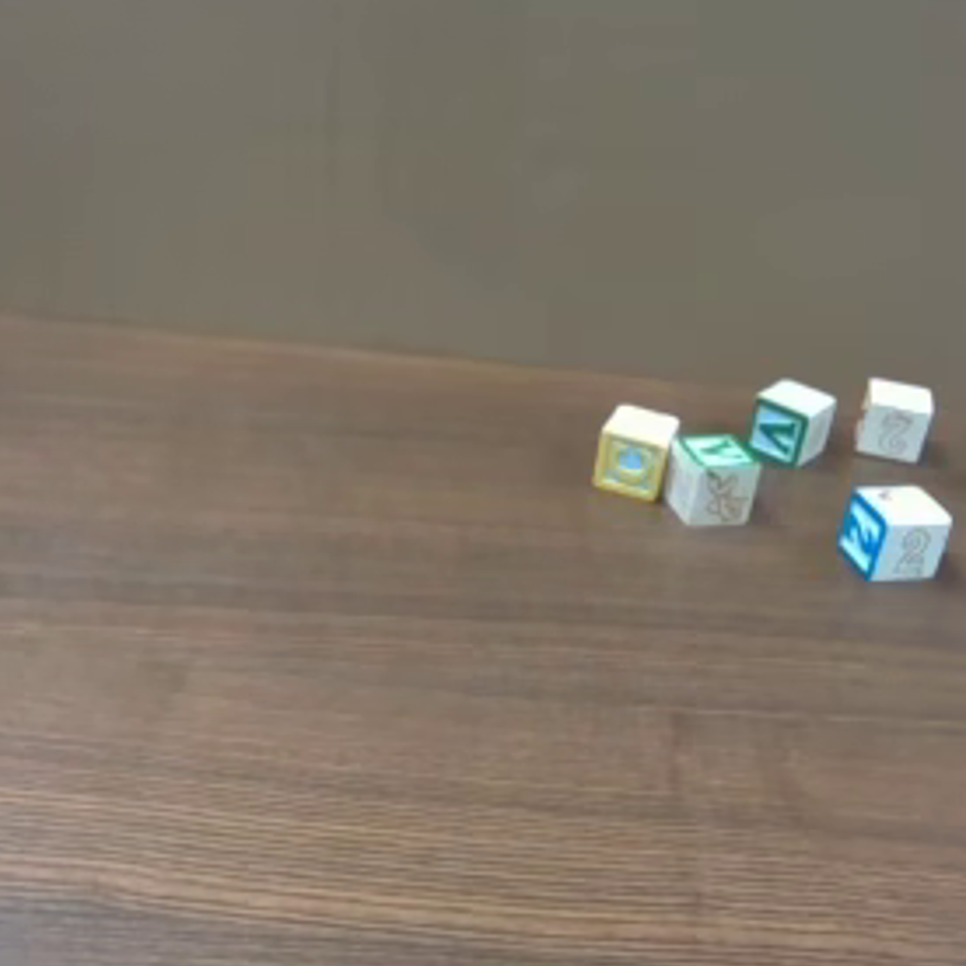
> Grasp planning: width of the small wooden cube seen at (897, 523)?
~1.6 in
